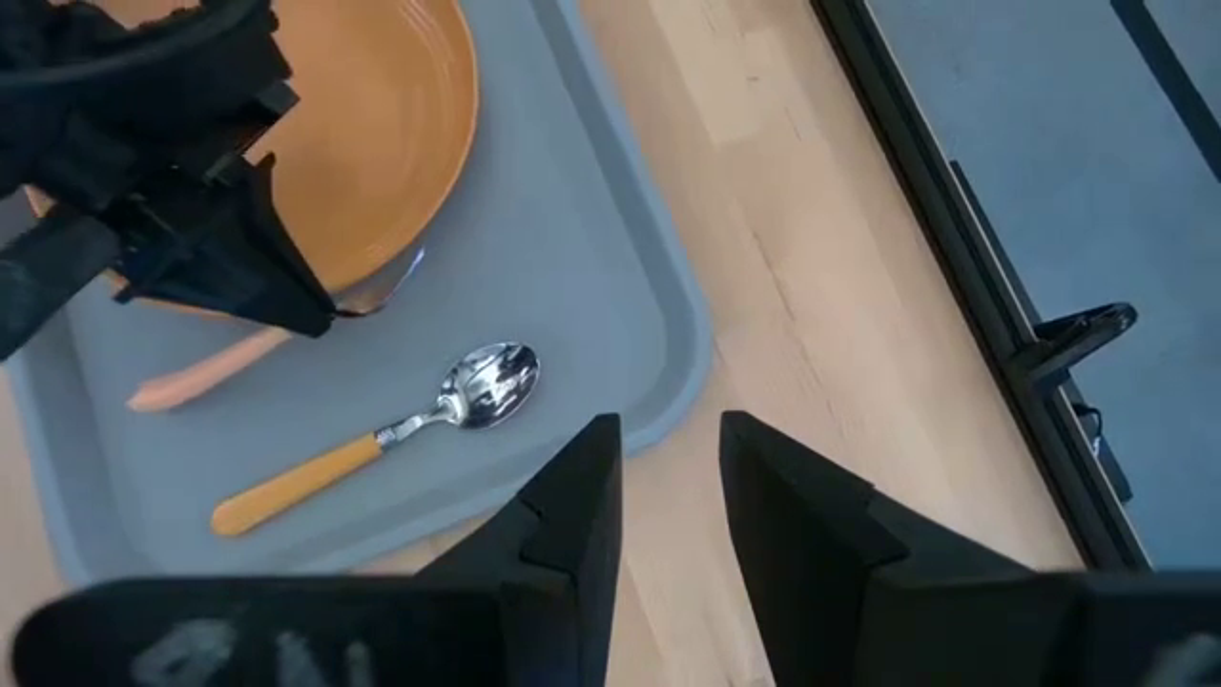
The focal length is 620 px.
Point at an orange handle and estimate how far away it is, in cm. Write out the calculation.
Location: (243, 512)
Edges: (212, 528), (379, 444)
Apparent size = √((379 − 212)² + (528 − 444)²) = 187 px
Physical size ≈ 9.7 cm
Distance = focal length × physical size ÷ apparent size = 620 × 9.7 ÷ 187 = 32.2 cm
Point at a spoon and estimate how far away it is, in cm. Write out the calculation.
Location: (493, 374)
Edges: (242, 534), (536, 357)
Apparent size = √((536 − 242)² + (534 − 357)²) = 343 px
Physical size ≈ 18.3 cm
Distance = focal length × physical size ÷ apparent size = 620 × 18.3 ÷ 343 = 33.1 cm
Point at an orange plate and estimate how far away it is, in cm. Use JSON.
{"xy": [371, 142], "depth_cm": 36.3}
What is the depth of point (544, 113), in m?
0.379
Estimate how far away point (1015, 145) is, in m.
1.253
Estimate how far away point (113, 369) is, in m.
0.341
